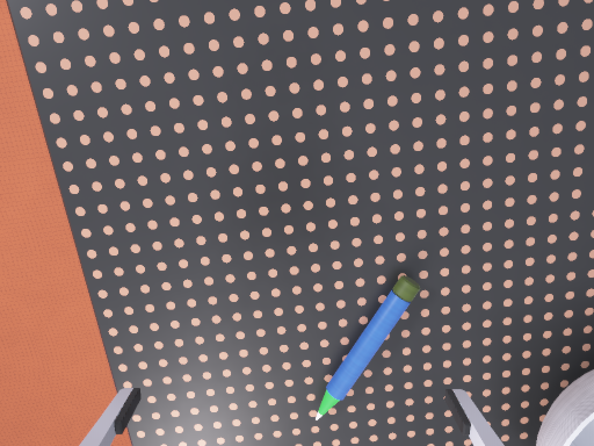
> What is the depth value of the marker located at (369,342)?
I'd say 23.0 cm.
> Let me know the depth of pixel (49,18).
Roughly 19.2 cm.
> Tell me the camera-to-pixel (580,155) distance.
Maybe 21.6 cm.
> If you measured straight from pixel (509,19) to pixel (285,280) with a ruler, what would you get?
It's about 17.1 cm.
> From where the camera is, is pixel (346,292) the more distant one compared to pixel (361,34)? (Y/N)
Y
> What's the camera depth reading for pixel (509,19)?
19.7 cm or so.
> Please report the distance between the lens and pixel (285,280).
Roughly 23.1 cm.
